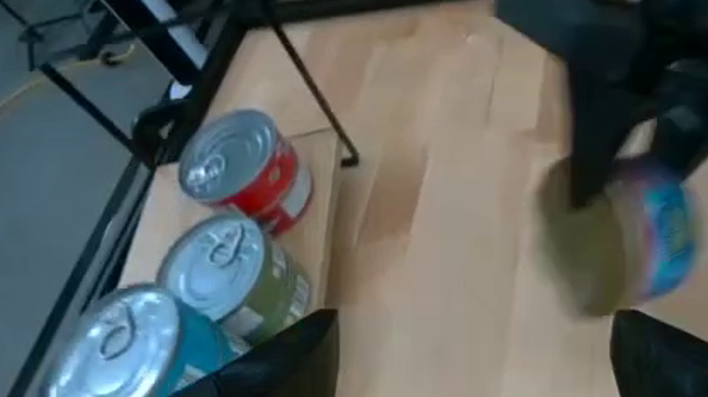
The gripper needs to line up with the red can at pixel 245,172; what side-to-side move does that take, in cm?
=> left 13.8 centimetres
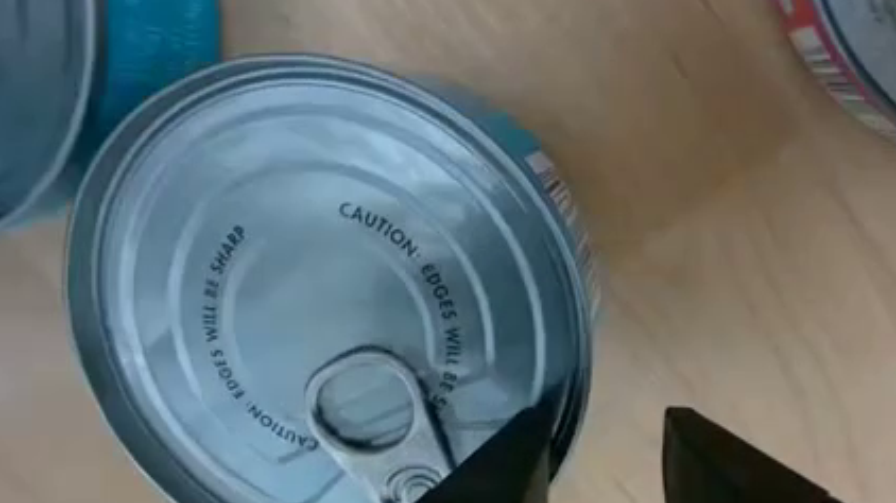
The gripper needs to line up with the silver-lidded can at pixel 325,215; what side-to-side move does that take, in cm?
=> left 4.3 centimetres
